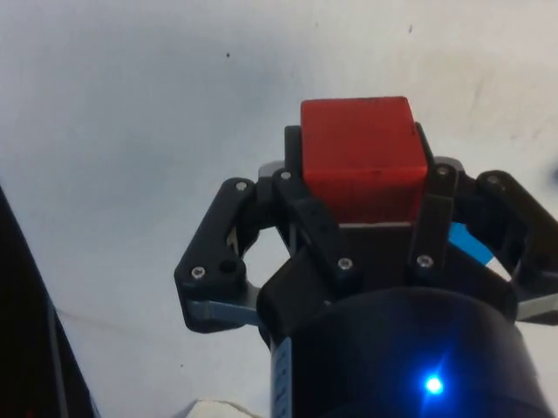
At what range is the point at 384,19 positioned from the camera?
322 millimetres

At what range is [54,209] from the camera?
1.427ft

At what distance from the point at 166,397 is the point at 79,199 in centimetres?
35.6

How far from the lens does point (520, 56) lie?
1.122 ft

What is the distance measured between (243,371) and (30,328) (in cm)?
24.3

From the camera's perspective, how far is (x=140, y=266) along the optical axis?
49.0 centimetres

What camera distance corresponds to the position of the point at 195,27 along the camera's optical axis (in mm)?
324

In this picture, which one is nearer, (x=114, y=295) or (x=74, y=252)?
(x=74, y=252)

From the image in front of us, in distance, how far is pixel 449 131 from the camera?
1.261ft

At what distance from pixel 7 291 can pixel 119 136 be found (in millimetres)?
242

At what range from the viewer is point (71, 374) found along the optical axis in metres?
0.629

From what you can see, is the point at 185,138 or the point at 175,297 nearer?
the point at 185,138

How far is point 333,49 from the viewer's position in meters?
0.336

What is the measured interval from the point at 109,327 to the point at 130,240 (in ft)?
0.482

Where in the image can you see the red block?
[362,158]

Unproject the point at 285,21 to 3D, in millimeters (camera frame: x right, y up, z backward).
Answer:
(3, 119, -322)

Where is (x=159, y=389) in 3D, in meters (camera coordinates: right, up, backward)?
(-0.151, -0.215, -0.669)

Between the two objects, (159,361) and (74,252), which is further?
(159,361)
